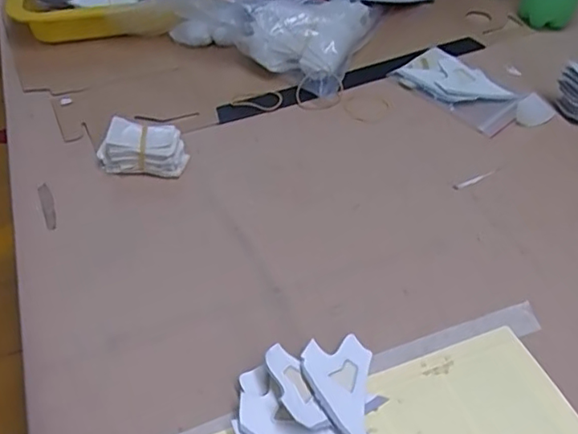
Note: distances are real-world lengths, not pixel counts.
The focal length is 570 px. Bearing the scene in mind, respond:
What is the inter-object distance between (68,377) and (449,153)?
36.2 centimetres

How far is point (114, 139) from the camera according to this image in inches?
19.65

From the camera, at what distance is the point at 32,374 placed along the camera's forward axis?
37.6 cm

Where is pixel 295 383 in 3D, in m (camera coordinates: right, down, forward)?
(0.004, 0.103, 0.354)

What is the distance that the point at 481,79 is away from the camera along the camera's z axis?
1.921ft

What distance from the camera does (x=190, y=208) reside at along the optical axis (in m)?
0.49

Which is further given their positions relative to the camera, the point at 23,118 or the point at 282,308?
the point at 23,118

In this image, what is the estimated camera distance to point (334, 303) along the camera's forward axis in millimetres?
418

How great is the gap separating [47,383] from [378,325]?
224mm

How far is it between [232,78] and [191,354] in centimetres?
31.2

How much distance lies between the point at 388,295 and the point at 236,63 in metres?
0.32

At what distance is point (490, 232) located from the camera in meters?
0.46

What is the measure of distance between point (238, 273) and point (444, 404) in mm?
175

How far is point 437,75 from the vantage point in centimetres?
58.6

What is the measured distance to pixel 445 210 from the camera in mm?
477

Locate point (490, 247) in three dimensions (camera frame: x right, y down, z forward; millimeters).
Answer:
(157, 24, 450)

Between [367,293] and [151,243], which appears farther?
[151,243]

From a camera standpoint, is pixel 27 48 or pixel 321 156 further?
pixel 27 48

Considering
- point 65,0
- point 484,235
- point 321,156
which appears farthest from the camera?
point 65,0

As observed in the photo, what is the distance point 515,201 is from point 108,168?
353 mm

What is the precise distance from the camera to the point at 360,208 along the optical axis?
0.48m

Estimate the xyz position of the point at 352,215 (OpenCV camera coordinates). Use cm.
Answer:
(5.2, -0.1, 47.2)

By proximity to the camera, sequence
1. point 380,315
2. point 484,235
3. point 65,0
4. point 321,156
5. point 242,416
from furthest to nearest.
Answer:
point 65,0, point 321,156, point 484,235, point 380,315, point 242,416
